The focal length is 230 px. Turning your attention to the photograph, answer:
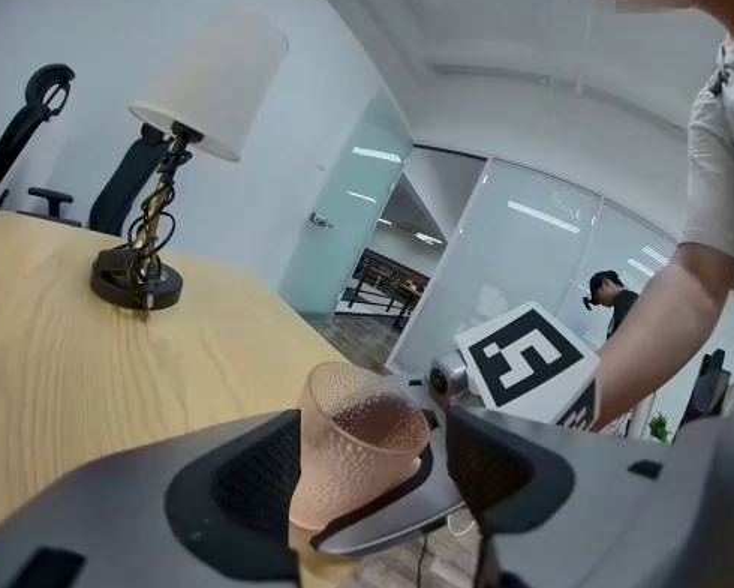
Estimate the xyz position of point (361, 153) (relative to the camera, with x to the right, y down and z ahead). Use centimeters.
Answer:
(-4.9, -130.0, 191.3)

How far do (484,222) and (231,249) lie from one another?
2.080 m

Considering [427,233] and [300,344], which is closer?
[300,344]

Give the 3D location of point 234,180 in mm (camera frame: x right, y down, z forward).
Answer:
(-845, -731, 1249)

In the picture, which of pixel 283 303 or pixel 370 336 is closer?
pixel 283 303

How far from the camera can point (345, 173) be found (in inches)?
74.65

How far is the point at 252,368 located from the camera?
0.779 feet

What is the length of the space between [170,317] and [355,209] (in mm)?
2150

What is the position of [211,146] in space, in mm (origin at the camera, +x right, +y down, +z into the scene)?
(-186, -180, 215)

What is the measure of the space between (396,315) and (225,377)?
170.15 inches

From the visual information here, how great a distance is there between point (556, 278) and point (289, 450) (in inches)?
84.67

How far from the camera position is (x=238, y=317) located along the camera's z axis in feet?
1.075

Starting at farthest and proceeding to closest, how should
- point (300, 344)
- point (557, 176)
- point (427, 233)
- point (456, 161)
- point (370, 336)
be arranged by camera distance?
point (427, 233) > point (370, 336) > point (456, 161) > point (557, 176) > point (300, 344)

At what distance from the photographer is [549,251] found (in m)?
1.575

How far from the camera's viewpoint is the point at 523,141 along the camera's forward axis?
171.5 cm

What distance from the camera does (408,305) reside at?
13.046 ft

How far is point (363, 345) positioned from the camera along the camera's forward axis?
2.537 meters

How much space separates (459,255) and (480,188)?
27.46 inches

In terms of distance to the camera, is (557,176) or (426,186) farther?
(426,186)

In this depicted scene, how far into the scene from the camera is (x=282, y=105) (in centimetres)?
121.6

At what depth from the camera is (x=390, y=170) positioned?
2278 millimetres

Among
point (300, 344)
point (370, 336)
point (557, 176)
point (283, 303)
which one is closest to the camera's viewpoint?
point (300, 344)

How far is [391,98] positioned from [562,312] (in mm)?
2458
